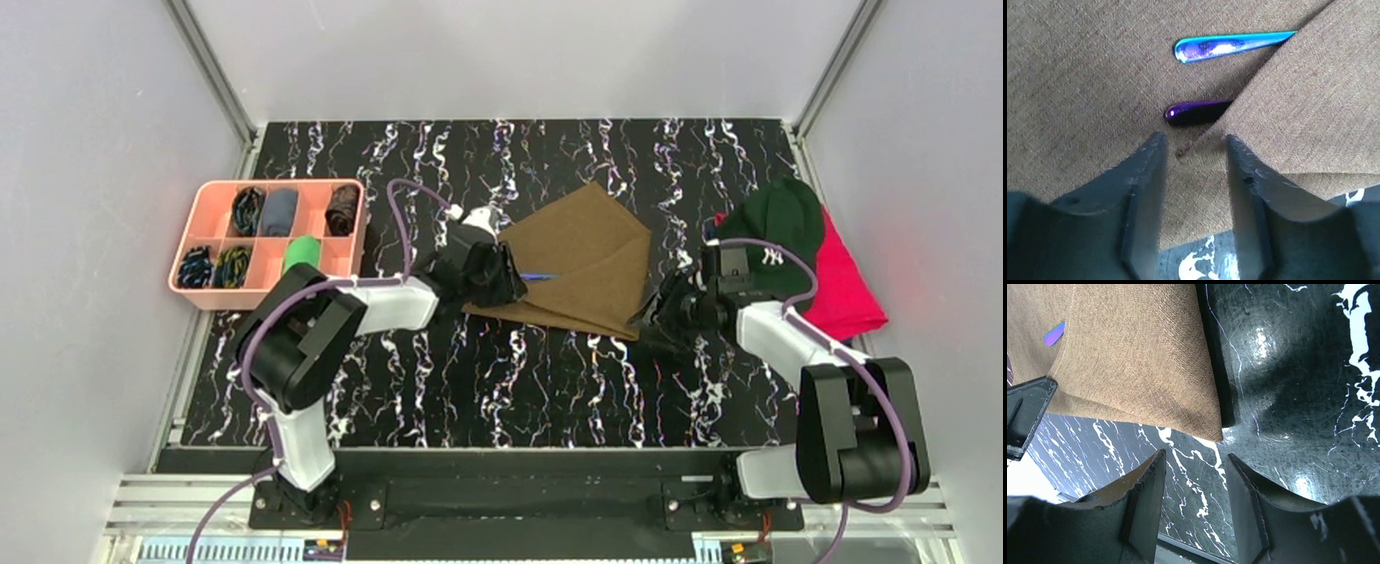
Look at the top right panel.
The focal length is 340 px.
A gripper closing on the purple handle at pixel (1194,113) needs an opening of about 1.2cm.
